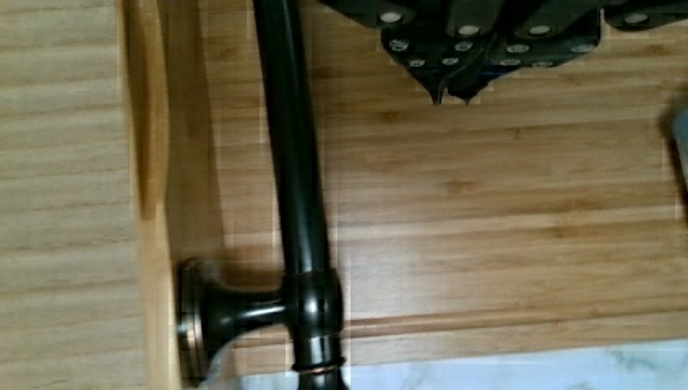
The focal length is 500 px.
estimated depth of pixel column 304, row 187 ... 9.2 in
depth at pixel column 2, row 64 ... 11.5 in
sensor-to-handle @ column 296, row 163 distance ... 9.2 in
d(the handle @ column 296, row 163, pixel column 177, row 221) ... 2.3 in
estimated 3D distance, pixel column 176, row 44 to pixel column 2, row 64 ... 5.0 in
